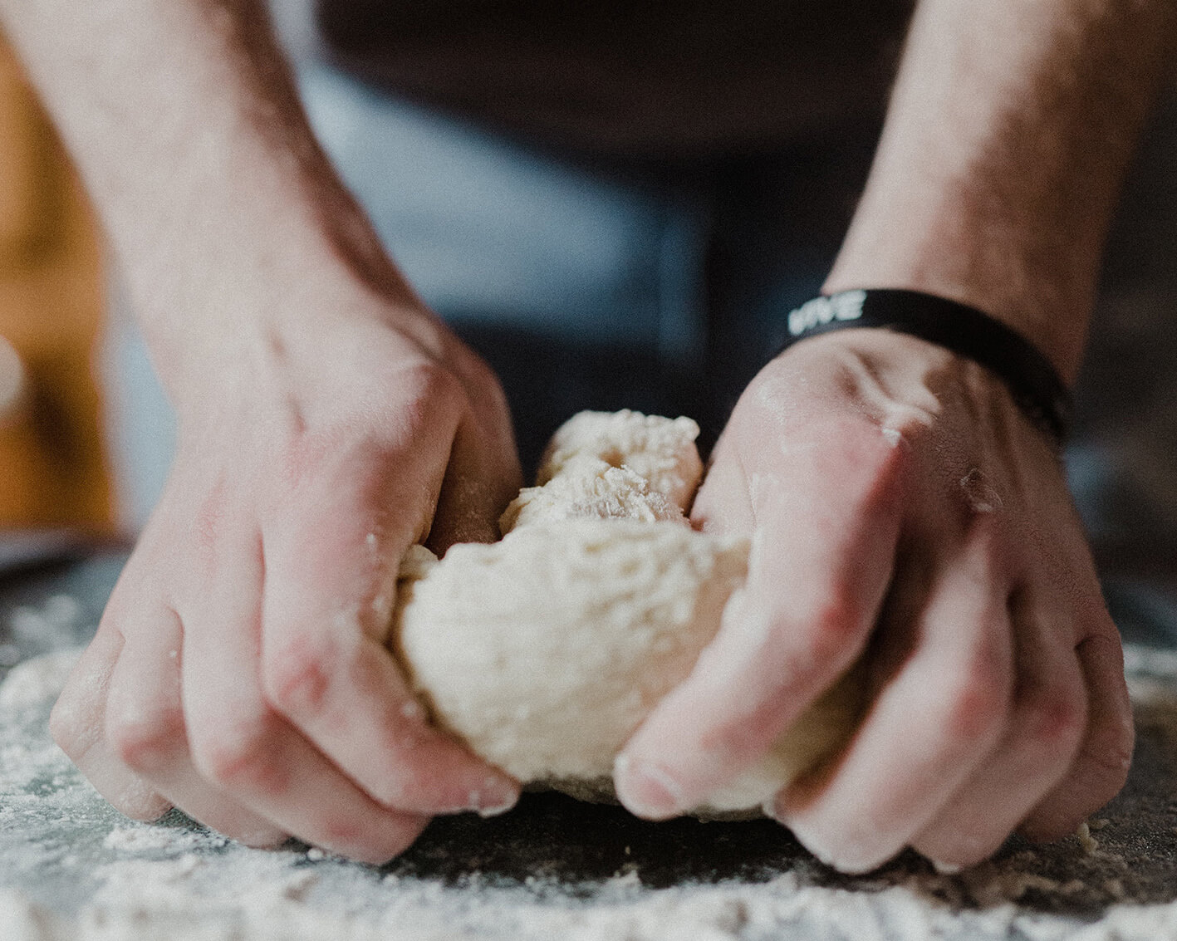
How far would I have to move to get from the black wristband at pixel x=953, y=336 to point x=979, y=1 in a straight line? In inches, please. Return JSON.
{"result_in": 4.8}
how far is point x=328, y=240 from point x=914, y=733 in real life
In inches, please. Return JSON.
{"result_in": 8.6}
is the black wristband nearer to camera compared to point x=979, y=1
Return JSON.
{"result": true}
Depth comparison between point x=328, y=240 and point x=262, y=751: which is farther? Return JSON.
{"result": "point x=328, y=240"}
Does the gap between the lens and point x=914, y=733 exceed 5 in? Return JSON.
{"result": true}
